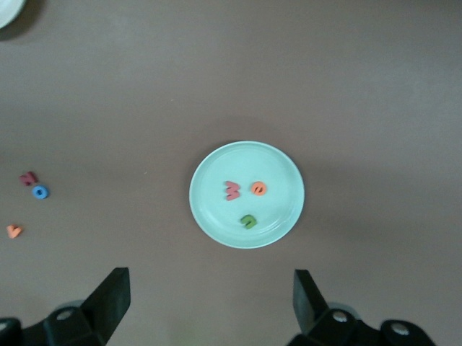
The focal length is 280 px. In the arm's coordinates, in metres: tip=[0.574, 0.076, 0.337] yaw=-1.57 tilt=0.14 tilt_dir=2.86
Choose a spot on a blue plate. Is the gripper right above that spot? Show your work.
Blue plate: at (242, 163)
Spot straight below the gripper: (232, 160)
Gap right in the picture: about 0.019 m
Gap up in the picture: about -0.007 m
Picture right, in the arm's axes = (cos(yaw), sin(yaw)) = (cos(-1.57), sin(-1.57)) = (0.001, -1.000)
Picture up, in the arm's axes = (-sin(yaw), cos(yaw)) = (1.000, 0.001)
Move = gap right * picture right + gap up * picture up = 0.019 * (0.001, -1.000) + (-0.007) * (1.000, 0.001) = (-0.007, -0.019) m
Goal = tip + move = (0.574, 0.076) + (-0.007, -0.019) = (0.567, 0.057) m
Distance to move = sqrt((-0.007)^2 + (-0.019)^2) = 0.02025 m
Lined up (within 0.02 m)? 0.02025 >= 0.02, so no
